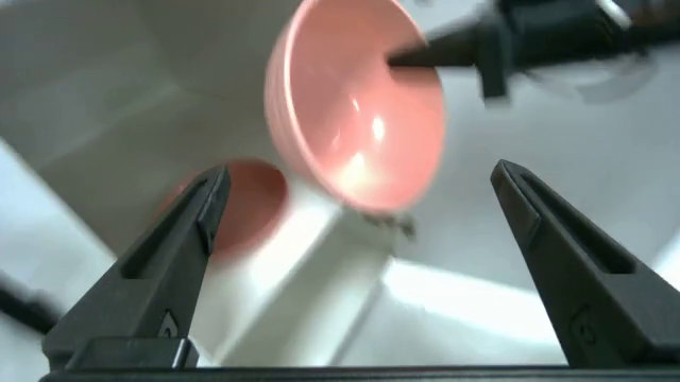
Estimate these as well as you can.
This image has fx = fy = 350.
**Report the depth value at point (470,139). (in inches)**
Estimated at 19.1 in.

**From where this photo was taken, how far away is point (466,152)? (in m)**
That's 0.500 m.

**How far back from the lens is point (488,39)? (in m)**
I'd say 0.237 m.

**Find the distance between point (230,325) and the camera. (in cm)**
33.9 cm.

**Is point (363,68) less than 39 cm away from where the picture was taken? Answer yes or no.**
yes

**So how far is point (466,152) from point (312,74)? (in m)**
My estimate is 0.304 m.

